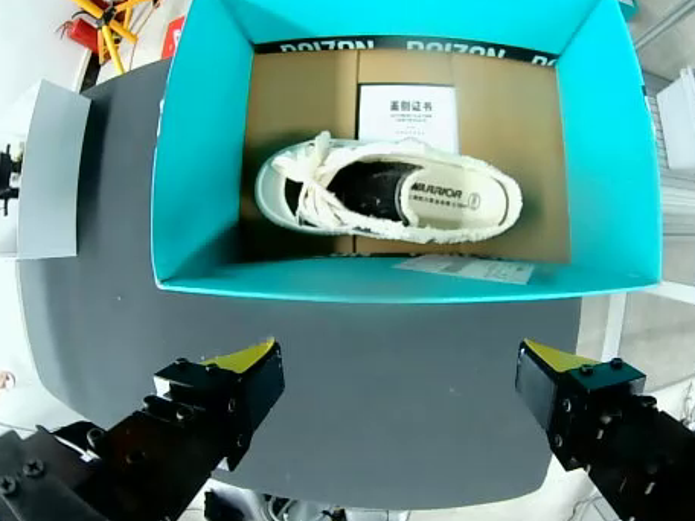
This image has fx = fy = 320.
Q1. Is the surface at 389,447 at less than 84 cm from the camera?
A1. Yep

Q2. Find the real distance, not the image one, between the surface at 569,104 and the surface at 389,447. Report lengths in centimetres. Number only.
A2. 48.2

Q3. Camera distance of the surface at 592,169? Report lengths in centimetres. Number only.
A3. 24.9

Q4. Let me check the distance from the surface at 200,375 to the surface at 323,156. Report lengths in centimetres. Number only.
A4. 22.1

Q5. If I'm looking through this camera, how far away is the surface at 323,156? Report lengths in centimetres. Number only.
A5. 26.6

